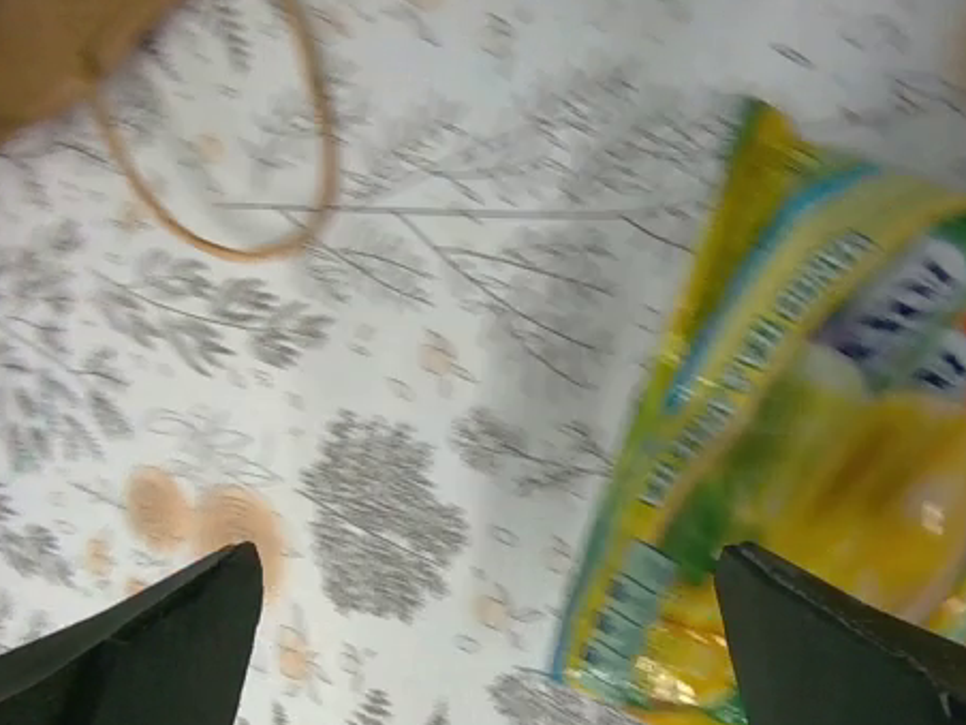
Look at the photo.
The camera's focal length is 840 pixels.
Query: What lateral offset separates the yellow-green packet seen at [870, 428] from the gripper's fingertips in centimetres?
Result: 7.0 cm to the right
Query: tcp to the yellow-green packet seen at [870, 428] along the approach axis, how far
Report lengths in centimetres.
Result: 2.1 cm
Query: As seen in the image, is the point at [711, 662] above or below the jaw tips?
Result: below
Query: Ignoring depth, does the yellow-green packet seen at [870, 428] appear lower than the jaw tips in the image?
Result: no
